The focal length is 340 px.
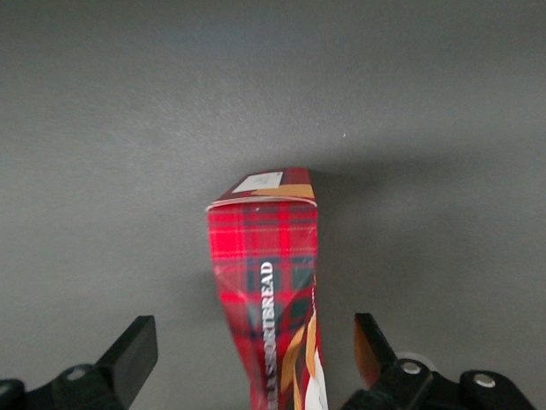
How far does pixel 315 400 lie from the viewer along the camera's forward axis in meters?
0.20

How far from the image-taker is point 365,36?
21.1cm

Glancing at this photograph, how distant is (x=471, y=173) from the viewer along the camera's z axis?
22.3 centimetres

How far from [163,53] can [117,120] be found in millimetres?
53

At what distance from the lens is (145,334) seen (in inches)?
5.43

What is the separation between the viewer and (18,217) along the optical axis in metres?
0.24

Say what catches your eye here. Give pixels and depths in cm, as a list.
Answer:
- box (265, 248): 13.0 cm

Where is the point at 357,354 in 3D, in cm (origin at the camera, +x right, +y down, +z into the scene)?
(3.6, 6.3, 14.2)

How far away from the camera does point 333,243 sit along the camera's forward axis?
0.766 ft

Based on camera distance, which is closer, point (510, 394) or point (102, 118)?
point (510, 394)

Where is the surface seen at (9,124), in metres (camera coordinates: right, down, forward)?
(-0.173, -0.053, 0.225)

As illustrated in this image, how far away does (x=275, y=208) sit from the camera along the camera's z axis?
5.09 inches

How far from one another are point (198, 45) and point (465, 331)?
27.0 cm

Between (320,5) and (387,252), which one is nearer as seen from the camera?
(320,5)

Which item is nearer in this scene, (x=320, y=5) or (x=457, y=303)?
(x=320, y=5)

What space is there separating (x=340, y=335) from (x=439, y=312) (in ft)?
0.24

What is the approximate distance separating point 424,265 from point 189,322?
17.2 cm

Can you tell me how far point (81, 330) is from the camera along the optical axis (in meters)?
0.25
